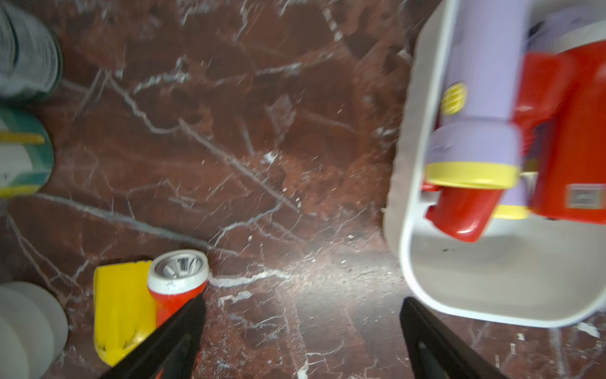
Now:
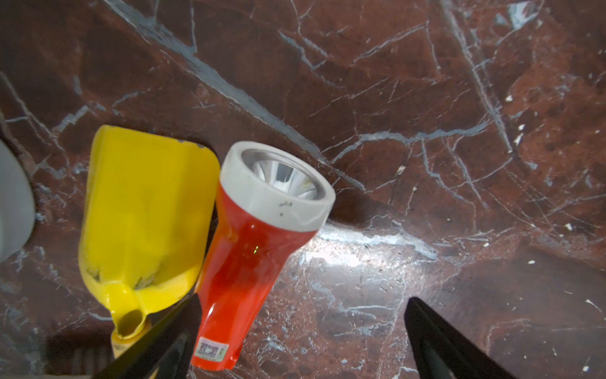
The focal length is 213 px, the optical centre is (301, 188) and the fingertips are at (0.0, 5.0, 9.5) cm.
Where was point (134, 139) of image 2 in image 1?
[112, 269]
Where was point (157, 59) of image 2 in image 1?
[117, 227]
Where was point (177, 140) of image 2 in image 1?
[134, 262]
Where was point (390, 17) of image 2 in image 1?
[216, 176]
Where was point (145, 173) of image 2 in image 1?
[120, 284]
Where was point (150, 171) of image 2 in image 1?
[123, 283]
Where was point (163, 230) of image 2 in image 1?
[133, 310]
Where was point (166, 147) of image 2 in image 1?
[128, 268]
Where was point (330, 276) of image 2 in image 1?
[238, 307]
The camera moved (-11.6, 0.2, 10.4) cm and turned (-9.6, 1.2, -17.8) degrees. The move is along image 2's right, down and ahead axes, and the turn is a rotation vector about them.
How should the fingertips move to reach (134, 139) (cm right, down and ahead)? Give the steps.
Match in image 1: (112, 269)
Lens distortion: small
Without the rotation = (112, 269) rotated by (9.6, -1.2, 17.8) degrees = (99, 171)
Shift in x = 99 - 134 = -35 px
Pixels from centre = 99 - 301 = -202 px
Depth = (focal length × move right - pixels from centre × move ahead) / shift = (213 × (-11.6) - (-202) × 10.4) / (-35) = (-2470.8 - (-2100.8)) / (-35) = -370 / (-35) = 10.6 cm
Right of the camera ≈ -8.4 cm
Down from the camera ≈ -2.3 cm
Offset = (right, down, depth) - fingertips = (-8.4, -2.3, 10.6) - (0.0, 5.0, 9.5) = (-8.4, -7.3, 1.1) cm
Is that point where the fingertips would close? no
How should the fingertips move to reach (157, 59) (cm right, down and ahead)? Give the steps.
Match in image 1: (117, 227)
Lens distortion: small, but non-square pixels can throw off triangulation
Depth by eye ≈ 10.4 cm
Right of the camera ≈ -7.1 cm
Down from the camera ≈ -5.9 cm
Offset = (right, down, depth) - fingertips = (-7.1, -5.9, 10.4) - (0.0, 5.0, 9.5) = (-7.1, -10.9, 0.9) cm
Is that point where the fingertips would close? no
